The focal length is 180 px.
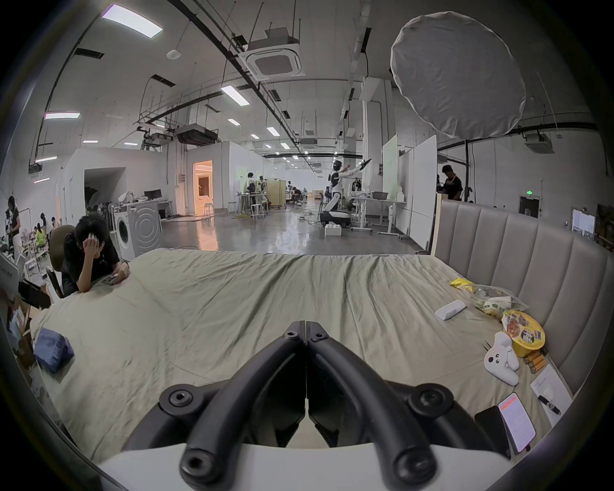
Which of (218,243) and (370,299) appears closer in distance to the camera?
(370,299)

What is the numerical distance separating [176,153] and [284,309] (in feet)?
26.674

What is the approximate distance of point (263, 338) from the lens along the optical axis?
0.407 meters

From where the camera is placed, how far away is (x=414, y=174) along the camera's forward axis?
2.771 meters

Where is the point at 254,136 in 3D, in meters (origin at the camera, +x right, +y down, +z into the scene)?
(-2.263, -4.711, 6.725)

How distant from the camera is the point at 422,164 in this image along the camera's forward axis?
2.363 meters

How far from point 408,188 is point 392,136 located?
9.913ft

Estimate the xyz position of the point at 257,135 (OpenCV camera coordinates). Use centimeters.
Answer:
(-212.9, -474.2, 669.1)

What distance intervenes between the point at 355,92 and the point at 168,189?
7930 millimetres

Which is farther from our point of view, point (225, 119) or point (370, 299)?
point (225, 119)

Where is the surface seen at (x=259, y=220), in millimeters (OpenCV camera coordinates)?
(-1373, -729, 5117)

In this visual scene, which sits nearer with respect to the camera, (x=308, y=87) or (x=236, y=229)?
(x=236, y=229)

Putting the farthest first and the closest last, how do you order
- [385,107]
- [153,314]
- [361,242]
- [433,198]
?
[385,107]
[361,242]
[433,198]
[153,314]

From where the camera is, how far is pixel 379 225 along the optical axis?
440.3 centimetres

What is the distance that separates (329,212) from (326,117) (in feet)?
16.790

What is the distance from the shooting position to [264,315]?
0.496 metres

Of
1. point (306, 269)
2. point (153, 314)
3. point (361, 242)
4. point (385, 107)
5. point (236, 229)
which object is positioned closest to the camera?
point (153, 314)

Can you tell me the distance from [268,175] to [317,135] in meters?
2.714

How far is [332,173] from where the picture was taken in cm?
385.2

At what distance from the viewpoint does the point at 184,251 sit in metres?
1.016

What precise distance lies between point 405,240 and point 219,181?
6.700 metres

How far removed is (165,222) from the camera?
5358 mm

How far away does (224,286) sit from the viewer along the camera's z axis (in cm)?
63.7
